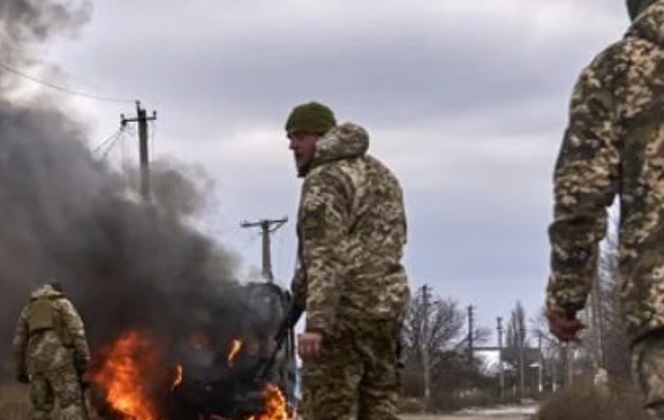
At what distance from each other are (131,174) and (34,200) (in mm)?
4459

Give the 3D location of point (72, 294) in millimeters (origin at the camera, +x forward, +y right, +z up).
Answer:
(25265, -4468, -1450)

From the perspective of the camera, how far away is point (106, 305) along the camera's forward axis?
25157mm

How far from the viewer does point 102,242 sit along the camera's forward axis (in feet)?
84.3

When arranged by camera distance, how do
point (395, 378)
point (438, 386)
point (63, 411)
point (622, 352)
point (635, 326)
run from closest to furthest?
point (635, 326) → point (395, 378) → point (63, 411) → point (622, 352) → point (438, 386)

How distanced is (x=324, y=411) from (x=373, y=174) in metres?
1.15

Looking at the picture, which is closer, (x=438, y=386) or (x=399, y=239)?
(x=399, y=239)

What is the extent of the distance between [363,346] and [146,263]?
18925 mm

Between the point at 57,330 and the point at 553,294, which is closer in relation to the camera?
the point at 553,294

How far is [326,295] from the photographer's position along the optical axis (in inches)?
262

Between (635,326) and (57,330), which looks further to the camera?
(57,330)

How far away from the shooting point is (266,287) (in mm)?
25091

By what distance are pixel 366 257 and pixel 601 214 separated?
242 cm

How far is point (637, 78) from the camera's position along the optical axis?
4.64 m

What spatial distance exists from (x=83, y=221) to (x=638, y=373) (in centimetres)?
2203

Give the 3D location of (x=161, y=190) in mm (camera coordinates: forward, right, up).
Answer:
(30040, -3475, 395)

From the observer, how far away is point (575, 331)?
4756 mm

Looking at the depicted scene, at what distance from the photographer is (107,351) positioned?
24440 mm

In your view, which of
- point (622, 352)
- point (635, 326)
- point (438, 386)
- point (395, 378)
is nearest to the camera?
point (635, 326)

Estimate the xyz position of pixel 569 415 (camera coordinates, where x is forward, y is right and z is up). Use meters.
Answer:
(27.16, 4.26, -3.71)

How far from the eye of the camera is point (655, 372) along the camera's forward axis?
443 cm

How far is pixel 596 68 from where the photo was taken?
15.4ft

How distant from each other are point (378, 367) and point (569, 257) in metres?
2.40
